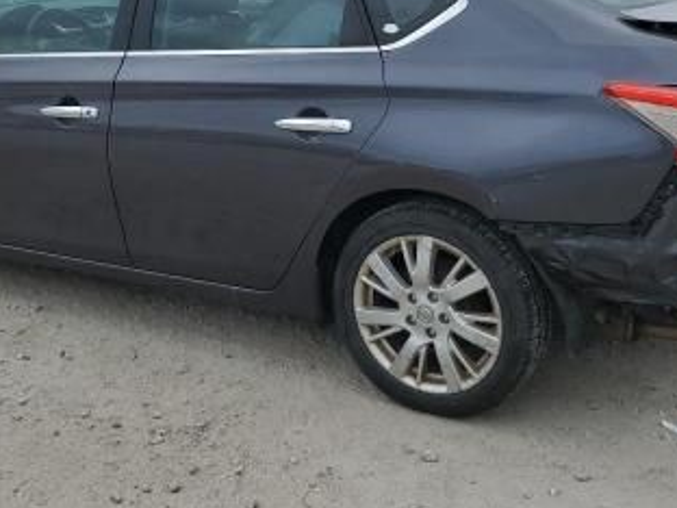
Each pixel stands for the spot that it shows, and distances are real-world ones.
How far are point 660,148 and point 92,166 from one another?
2021 mm

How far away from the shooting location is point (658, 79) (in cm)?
321

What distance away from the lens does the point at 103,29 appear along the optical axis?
4204 millimetres

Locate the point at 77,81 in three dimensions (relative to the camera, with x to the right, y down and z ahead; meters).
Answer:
(-0.94, -0.62, 4.19)

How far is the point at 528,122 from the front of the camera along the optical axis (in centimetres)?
333

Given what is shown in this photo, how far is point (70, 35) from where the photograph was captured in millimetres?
4305

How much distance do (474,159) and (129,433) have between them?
4.56ft

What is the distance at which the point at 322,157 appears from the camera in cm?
366

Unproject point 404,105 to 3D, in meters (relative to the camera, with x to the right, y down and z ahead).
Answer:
(0.20, -0.45, 3.51)

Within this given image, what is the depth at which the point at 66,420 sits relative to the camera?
384cm

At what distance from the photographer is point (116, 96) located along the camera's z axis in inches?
161

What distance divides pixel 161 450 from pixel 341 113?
1168 mm

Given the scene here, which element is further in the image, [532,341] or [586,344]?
[586,344]

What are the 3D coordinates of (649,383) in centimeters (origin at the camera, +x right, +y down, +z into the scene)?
(104, 43, 397)

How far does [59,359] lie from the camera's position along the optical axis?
4279 mm

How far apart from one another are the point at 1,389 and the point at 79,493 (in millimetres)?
810

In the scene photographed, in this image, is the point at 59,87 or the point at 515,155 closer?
the point at 515,155

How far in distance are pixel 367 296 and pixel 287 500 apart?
0.71 meters

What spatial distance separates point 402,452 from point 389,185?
799 millimetres

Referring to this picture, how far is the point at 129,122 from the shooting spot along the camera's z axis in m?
4.05
